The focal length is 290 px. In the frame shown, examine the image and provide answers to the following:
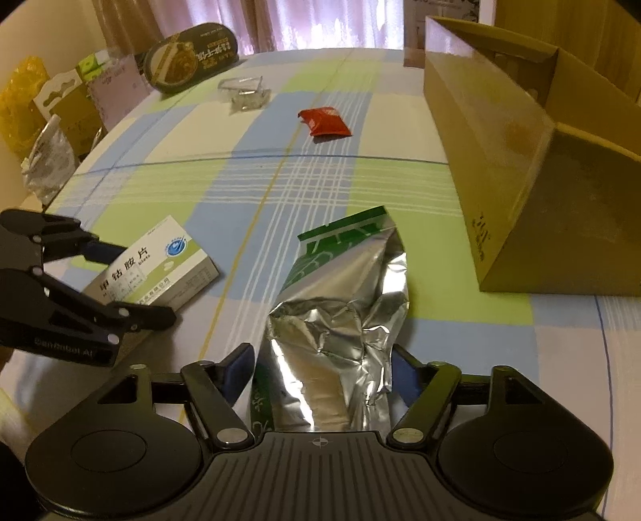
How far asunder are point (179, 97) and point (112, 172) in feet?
0.76

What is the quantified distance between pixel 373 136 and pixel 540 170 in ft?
0.77

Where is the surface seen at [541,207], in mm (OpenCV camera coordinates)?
(112, -35, 118)

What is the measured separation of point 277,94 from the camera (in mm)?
400

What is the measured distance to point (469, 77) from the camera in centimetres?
16.3

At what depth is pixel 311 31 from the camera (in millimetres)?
1105

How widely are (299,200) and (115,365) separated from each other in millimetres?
206

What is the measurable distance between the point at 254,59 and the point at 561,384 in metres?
0.76

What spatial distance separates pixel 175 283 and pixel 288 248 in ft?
0.29

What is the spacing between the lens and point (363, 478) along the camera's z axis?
4.5 centimetres

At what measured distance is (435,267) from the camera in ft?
0.67

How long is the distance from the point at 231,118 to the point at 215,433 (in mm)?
421

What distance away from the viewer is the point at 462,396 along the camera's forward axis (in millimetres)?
81

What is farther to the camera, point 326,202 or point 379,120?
point 379,120

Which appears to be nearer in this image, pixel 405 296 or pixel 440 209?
pixel 405 296

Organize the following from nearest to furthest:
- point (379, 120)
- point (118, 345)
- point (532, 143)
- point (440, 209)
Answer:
point (532, 143) < point (118, 345) < point (440, 209) < point (379, 120)

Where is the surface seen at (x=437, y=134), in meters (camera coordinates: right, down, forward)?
(0.137, -0.165, 0.301)

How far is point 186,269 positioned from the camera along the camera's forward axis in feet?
0.64

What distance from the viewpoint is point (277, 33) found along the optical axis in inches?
42.38

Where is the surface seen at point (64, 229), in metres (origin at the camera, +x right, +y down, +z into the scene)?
(-0.200, -0.038, 0.170)

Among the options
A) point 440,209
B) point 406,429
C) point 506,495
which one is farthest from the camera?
point 440,209

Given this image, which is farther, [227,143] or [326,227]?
[227,143]

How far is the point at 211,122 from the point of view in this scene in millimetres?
373
